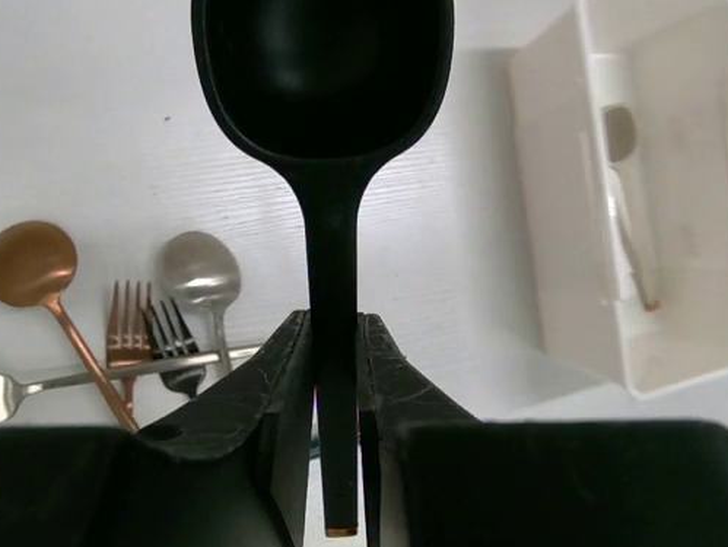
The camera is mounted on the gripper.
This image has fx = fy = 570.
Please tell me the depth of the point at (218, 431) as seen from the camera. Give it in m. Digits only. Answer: 0.074
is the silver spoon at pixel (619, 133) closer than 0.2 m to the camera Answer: no
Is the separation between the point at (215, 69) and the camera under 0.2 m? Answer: yes
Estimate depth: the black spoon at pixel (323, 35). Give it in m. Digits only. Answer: 0.112
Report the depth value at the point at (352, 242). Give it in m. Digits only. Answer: 0.119
